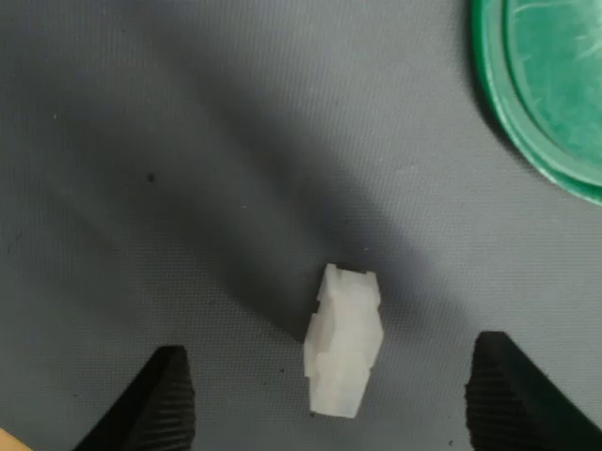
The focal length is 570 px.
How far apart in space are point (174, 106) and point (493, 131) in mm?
65

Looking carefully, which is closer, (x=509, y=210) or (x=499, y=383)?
(x=499, y=383)

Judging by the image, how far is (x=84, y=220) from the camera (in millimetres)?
126

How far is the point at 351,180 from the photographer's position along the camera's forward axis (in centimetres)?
12.2

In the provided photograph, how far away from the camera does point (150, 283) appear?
0.132 meters

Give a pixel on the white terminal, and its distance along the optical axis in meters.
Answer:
(343, 343), 0.118 meters

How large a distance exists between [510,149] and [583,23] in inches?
1.05

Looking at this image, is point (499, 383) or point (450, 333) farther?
point (450, 333)

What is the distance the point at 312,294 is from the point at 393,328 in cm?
2.2

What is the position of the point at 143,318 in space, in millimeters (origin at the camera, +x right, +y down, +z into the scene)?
(-37, 22, 136)

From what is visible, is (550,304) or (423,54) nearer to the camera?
(423,54)

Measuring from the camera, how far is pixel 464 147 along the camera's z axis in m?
0.119

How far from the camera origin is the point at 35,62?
113mm

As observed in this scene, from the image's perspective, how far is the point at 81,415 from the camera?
0.149m

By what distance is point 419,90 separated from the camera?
0.114m

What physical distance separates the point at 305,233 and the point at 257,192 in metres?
0.014

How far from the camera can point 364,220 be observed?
12.6 cm

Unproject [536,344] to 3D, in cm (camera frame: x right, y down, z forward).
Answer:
(5.7, 2.9, 13.9)
